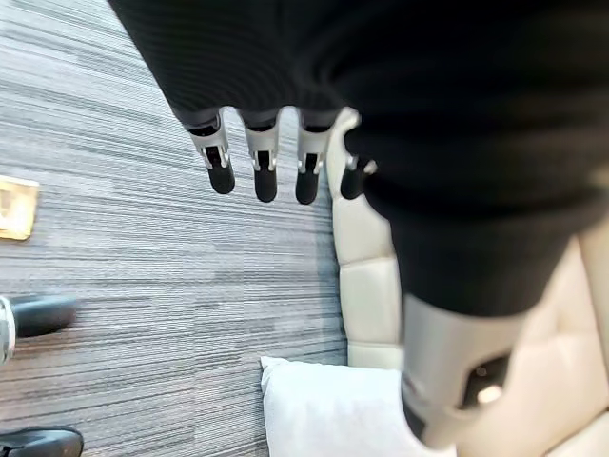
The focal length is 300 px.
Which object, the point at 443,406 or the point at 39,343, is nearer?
the point at 443,406

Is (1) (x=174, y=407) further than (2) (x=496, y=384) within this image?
Yes

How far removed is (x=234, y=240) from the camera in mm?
727

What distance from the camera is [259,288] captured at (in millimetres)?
738

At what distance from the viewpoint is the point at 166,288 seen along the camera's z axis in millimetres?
634

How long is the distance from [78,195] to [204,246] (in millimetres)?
250

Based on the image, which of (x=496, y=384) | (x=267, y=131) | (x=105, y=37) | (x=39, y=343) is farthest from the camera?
(x=105, y=37)

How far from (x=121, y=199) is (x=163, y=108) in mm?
243

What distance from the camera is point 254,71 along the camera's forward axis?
0.07 metres

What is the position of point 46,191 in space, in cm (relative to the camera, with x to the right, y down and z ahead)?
(-49.2, -10.2, 55.7)

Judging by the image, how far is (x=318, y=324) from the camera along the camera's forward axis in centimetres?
81.0

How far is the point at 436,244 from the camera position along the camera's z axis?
2.08 inches

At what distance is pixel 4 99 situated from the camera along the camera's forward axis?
0.55m

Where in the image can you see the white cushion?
(324, 408)

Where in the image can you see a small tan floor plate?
[17, 207]

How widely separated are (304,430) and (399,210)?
656 millimetres

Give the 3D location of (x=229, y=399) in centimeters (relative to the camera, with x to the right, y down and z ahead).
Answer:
(-17.7, 33.3, 65.6)

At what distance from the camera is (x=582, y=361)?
2.408 ft

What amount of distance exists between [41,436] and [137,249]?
0.34 m
